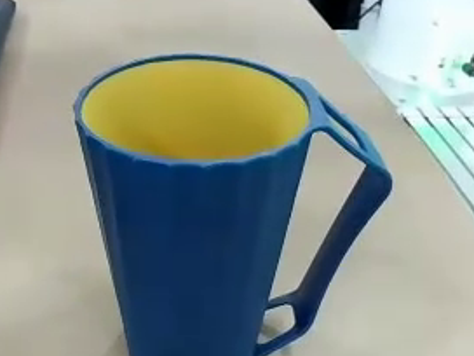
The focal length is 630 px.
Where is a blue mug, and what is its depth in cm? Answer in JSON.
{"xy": [208, 224], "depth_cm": 19.5}
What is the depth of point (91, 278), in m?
0.311
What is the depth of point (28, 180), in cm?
37.7
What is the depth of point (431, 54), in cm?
72.8
